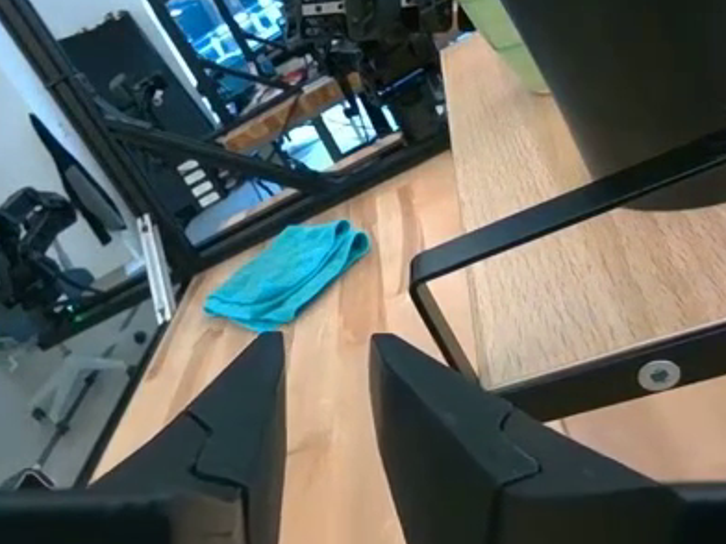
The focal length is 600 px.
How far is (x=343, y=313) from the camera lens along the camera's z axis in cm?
52.1

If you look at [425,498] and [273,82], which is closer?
[425,498]

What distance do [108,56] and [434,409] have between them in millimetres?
4893

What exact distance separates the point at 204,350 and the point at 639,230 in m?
0.495

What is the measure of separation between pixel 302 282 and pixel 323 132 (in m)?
1.238

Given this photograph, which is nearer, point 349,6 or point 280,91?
point 349,6

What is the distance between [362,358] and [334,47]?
319mm

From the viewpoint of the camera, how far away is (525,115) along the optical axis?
265 mm

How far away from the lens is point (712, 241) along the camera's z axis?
14.2 cm

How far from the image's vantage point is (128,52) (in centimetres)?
427.7

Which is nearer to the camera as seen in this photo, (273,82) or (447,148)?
(447,148)

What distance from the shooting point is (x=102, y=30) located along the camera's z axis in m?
4.231

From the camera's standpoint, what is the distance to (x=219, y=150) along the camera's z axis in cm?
75.9

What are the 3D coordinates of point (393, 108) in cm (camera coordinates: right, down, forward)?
(3.5, -19.9, 73.8)

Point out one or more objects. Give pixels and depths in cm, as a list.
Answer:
- black cup [658, 36]: 13.6 cm

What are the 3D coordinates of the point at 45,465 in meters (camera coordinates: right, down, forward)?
(-1.364, 0.834, 2.449)

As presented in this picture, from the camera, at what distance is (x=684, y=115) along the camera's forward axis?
14.4 centimetres

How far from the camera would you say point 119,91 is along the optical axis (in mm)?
1844
